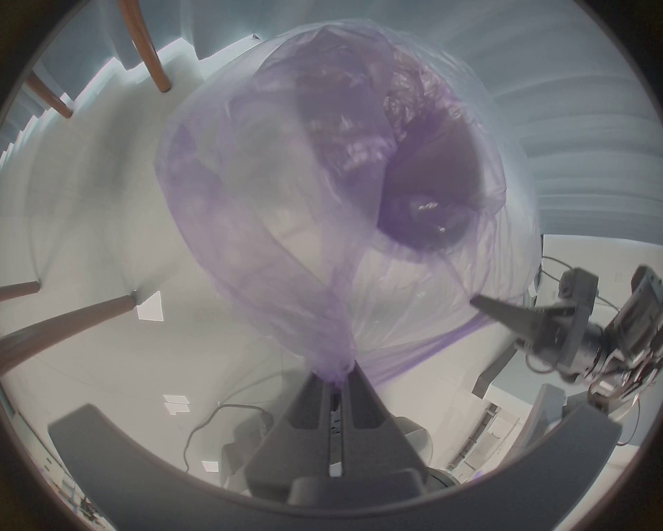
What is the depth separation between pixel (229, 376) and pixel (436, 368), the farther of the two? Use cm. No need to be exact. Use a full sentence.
The additional distance from the camera to pixel (436, 368), beyond pixel (229, 376), is 28 cm.
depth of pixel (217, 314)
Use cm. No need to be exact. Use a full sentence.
From where the picture was taken, pixel (217, 314) is about 27 cm away.
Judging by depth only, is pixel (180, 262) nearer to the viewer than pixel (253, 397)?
yes
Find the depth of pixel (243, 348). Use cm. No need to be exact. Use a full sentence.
From the look of it, pixel (243, 348) is 29 cm from the camera.
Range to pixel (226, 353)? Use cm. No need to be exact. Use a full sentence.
The image puts pixel (226, 353) at a depth of 28 cm.
